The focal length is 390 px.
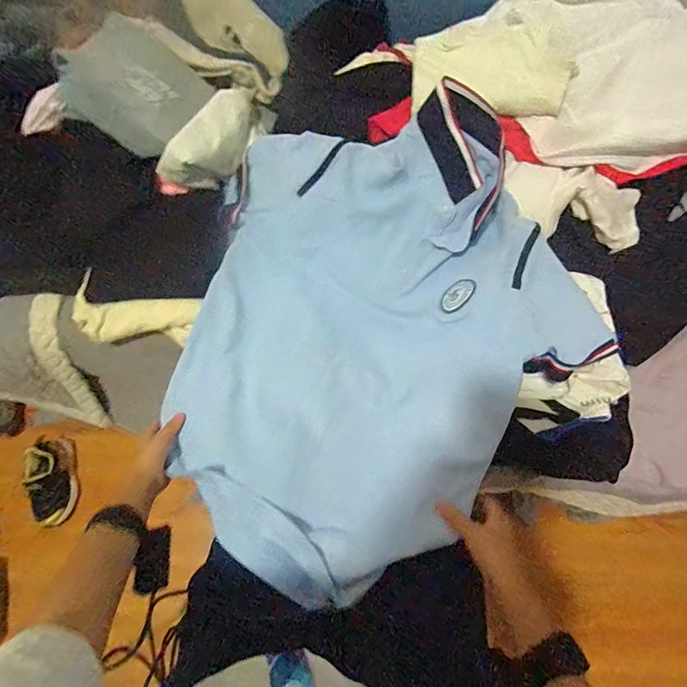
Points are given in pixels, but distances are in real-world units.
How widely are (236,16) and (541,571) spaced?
1.188m

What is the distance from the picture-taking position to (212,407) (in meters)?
0.520

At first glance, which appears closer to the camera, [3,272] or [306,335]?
[306,335]

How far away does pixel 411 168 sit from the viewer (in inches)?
21.43

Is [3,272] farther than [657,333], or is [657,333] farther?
[3,272]

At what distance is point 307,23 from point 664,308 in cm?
68.5

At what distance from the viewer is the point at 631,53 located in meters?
0.511

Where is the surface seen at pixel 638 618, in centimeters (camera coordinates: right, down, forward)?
(60.1, 55.9, 78.4)

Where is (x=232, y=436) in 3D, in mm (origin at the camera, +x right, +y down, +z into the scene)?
(-139, 116, 481)

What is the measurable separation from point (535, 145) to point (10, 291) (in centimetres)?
83.7

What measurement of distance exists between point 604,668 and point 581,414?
2.256 feet

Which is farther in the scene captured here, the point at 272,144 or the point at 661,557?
the point at 661,557

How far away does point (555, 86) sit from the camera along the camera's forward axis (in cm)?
51.4

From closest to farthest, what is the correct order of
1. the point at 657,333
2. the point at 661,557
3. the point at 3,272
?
the point at 657,333 → the point at 3,272 → the point at 661,557

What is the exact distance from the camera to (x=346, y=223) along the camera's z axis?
1.813 ft

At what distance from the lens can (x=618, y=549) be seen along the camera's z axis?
831mm

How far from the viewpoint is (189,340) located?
56.9 cm

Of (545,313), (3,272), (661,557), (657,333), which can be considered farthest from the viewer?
(661,557)

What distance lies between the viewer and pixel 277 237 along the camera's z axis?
22.24 inches

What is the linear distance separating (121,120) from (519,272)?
60.9 centimetres

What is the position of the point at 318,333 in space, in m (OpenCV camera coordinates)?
(-0.034, -0.014, 0.534)

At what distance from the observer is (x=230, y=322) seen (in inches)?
21.67

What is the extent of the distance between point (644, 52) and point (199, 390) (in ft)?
2.468
